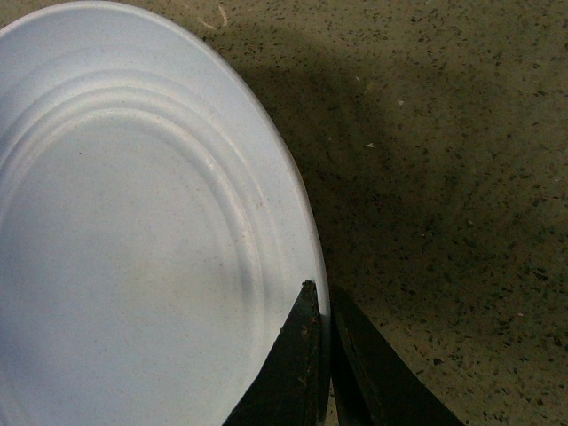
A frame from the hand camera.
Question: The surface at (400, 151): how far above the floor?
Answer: ~0.0 cm

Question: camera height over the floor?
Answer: ~15.3 cm

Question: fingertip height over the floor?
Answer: ~5.4 cm

